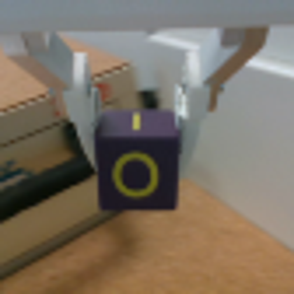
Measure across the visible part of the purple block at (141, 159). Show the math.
Actual span: about 3.6 cm
Opposite edges: (99, 159), (176, 159)
Apparent span = 176 - 99 = 77 px
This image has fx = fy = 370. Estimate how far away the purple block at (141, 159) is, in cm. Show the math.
Depth = focal length * actual span / apparent span = 370 * 3.6 / 77 = 17.3 cm
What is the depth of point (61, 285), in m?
0.395
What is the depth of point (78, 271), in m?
0.408
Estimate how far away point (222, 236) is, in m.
0.425
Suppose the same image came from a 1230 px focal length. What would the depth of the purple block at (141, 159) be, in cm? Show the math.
Depth = focal length * actual span / apparent span = 1230 * 3.6 / 77 = 57.5 cm
